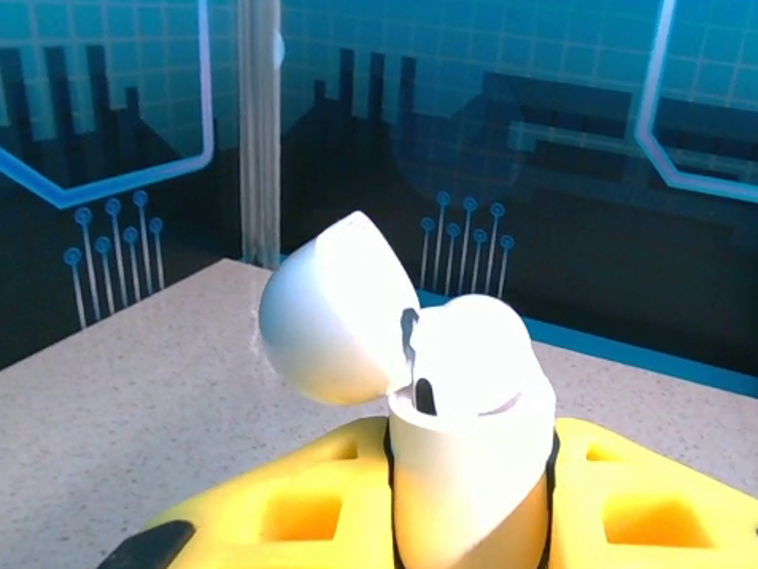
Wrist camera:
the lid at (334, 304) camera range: 7.8 cm.
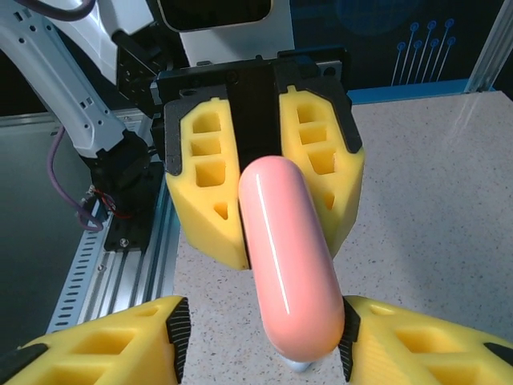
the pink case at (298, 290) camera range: 7.3 cm.
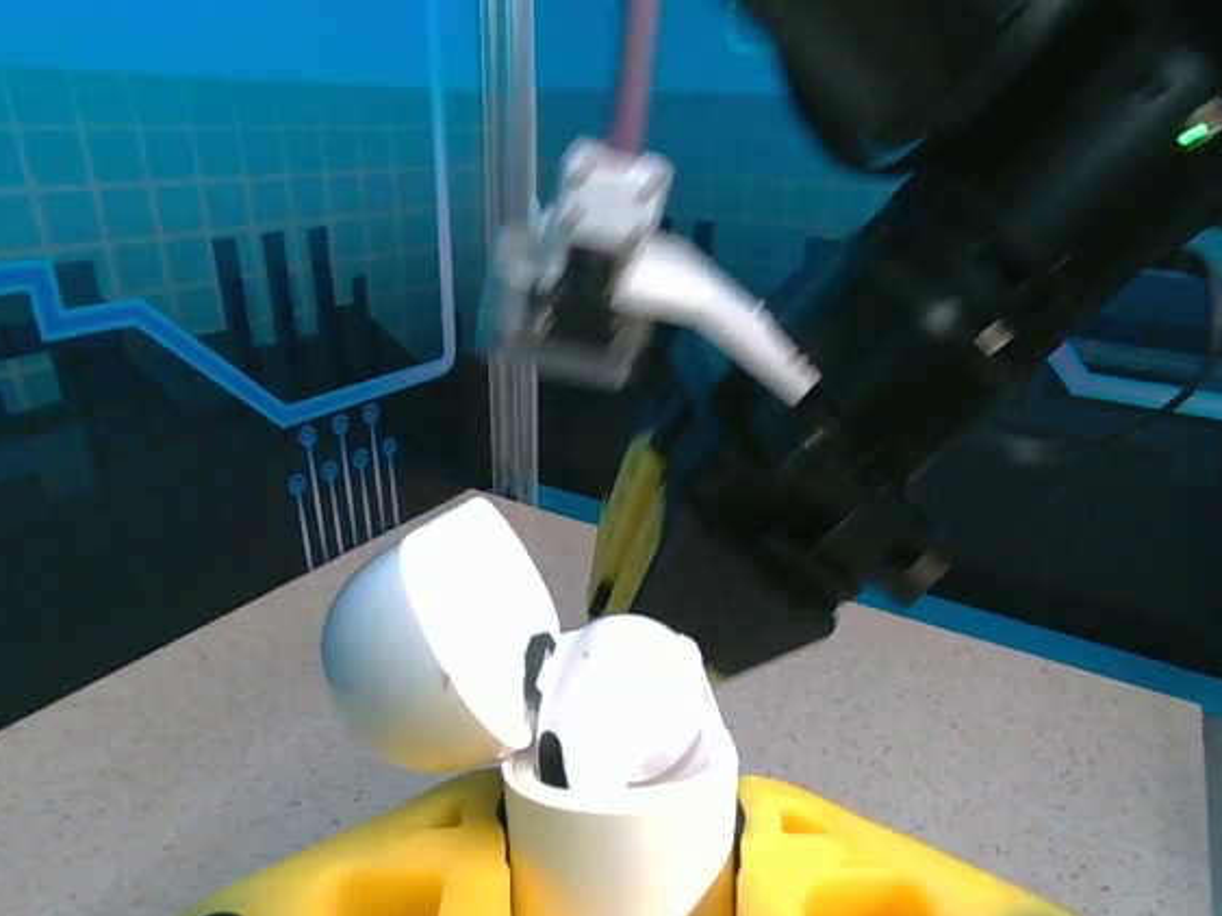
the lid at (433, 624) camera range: 7.3 cm.
